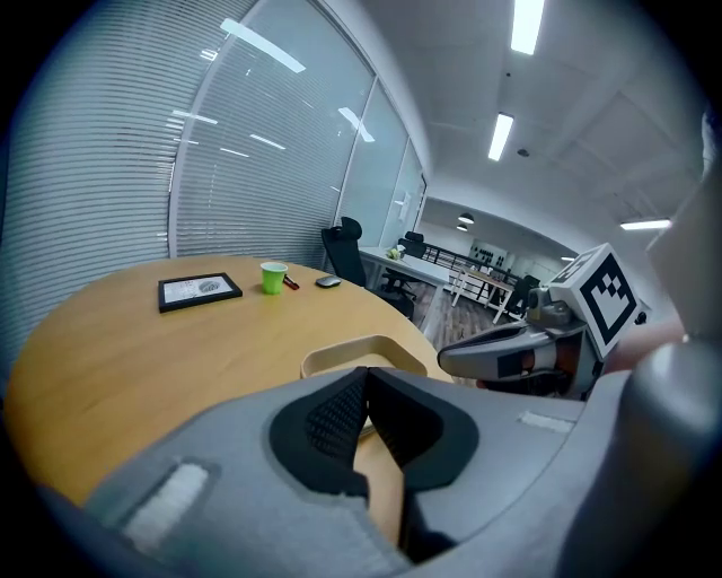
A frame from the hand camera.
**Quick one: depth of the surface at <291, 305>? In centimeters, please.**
43.1 cm

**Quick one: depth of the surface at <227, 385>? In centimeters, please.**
18.1 cm

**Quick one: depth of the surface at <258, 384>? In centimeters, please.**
20.4 cm

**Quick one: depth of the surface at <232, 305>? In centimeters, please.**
34.9 cm

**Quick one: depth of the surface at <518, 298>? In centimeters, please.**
275.0 cm

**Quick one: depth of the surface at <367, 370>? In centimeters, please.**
10.3 cm

